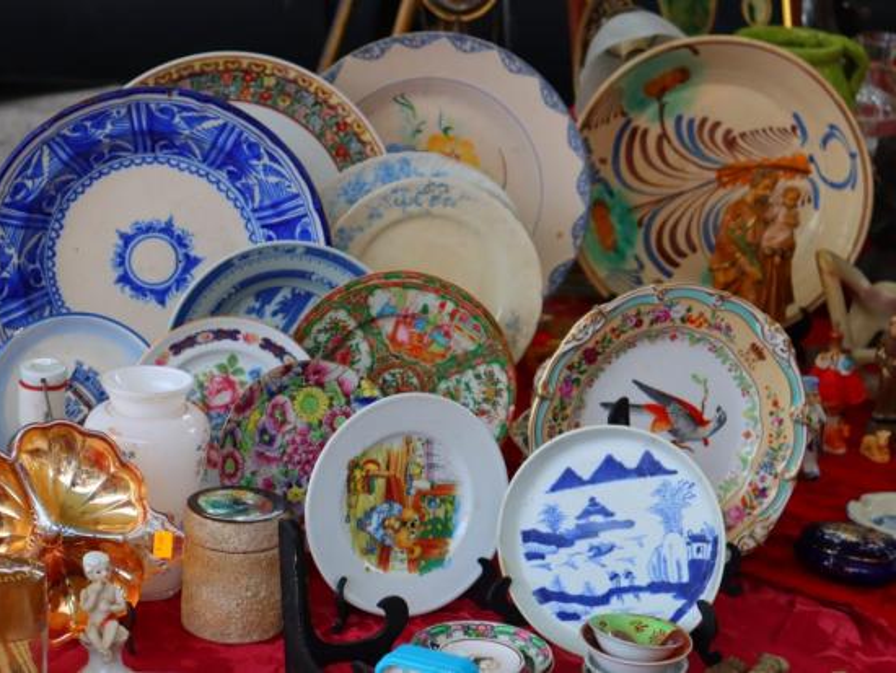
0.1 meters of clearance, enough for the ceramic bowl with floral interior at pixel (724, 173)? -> No
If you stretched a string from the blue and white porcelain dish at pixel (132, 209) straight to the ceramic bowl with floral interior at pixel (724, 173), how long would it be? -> About 0.72 meters, straight-line.
